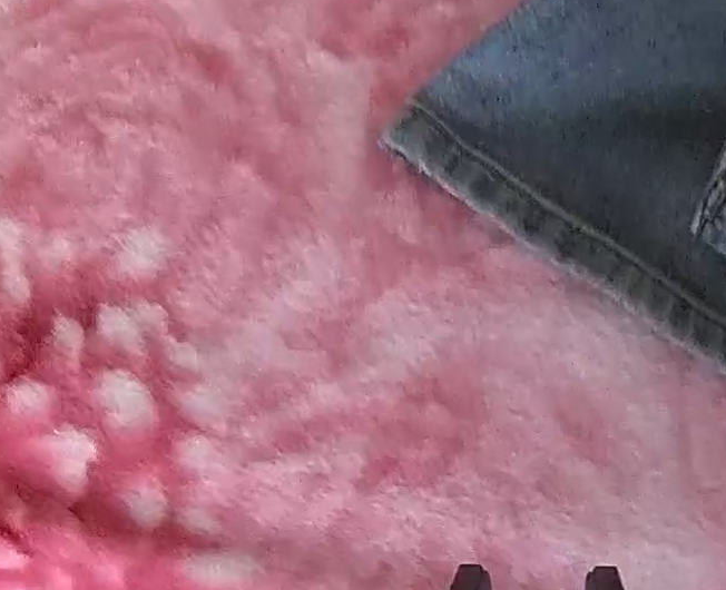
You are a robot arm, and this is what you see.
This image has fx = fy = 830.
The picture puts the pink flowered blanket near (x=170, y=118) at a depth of 25.5 cm.
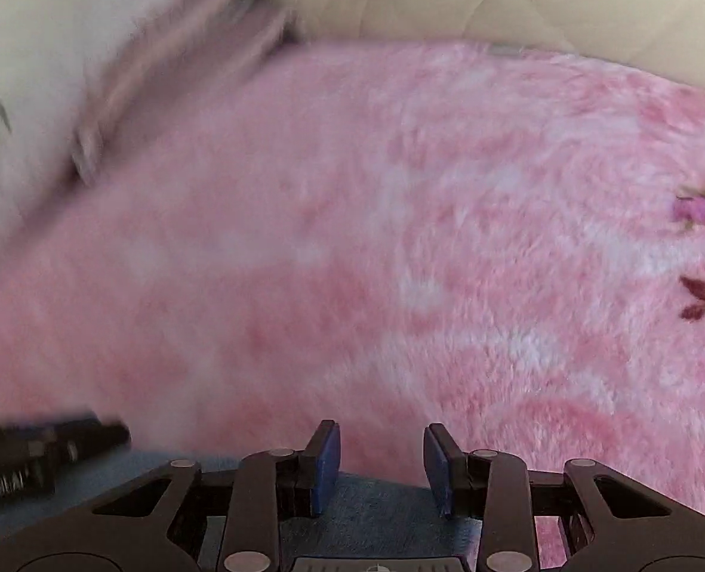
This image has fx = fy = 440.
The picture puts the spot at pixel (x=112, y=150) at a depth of 61.5 cm.
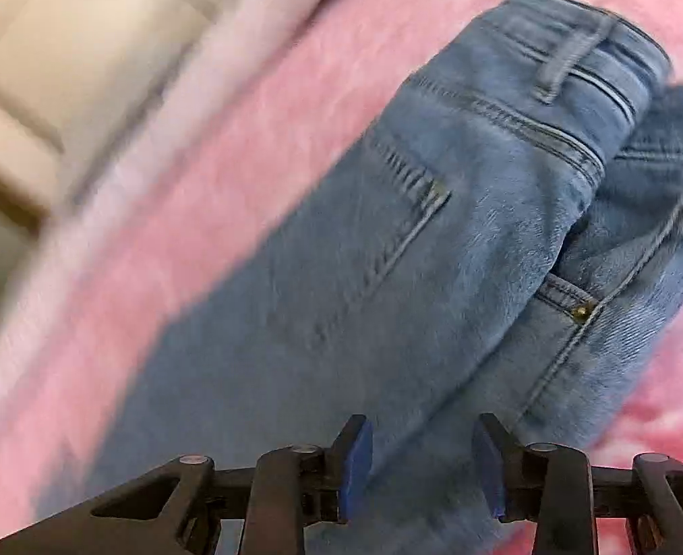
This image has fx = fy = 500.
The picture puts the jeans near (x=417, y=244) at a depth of 21.5 cm.
